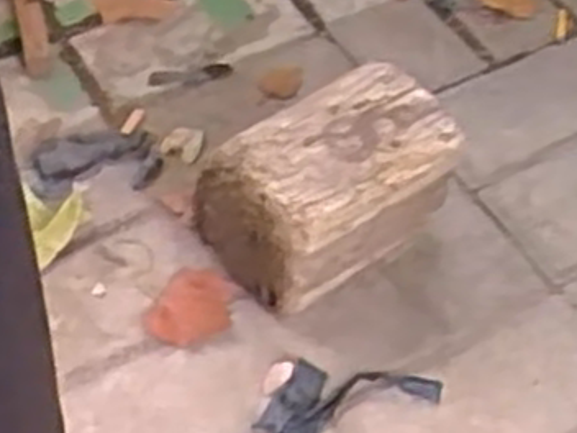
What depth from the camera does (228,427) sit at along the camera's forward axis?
76.5 cm

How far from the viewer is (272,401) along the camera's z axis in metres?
0.774

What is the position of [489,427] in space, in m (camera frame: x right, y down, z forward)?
(0.135, 0.141, 0.780)

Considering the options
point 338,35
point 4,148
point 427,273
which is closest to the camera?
point 4,148

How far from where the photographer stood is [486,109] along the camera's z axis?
0.970 meters

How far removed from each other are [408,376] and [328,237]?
13.4 cm

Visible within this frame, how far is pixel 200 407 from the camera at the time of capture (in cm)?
77.1

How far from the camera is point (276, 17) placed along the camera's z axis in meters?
1.027

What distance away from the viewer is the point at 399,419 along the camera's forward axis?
78.0 centimetres

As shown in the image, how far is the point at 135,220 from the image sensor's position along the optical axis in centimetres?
86.2

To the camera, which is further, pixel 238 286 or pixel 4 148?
pixel 238 286

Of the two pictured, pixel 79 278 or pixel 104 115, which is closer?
pixel 79 278

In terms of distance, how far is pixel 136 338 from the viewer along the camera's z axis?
796 mm

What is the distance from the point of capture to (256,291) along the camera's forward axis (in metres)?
0.815

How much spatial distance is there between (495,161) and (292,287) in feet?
0.834

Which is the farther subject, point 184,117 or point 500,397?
point 184,117

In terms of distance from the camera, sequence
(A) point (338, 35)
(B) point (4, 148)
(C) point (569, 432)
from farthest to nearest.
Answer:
(A) point (338, 35)
(C) point (569, 432)
(B) point (4, 148)

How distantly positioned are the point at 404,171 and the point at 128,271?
8.74 inches

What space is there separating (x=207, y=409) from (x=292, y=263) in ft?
0.386

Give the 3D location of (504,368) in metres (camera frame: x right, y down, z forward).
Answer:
(0.150, 0.106, 0.811)

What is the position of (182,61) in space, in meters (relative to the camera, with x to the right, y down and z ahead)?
(-0.089, -0.130, 0.979)

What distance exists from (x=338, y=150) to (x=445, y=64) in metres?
0.282

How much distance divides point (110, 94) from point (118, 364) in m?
0.259
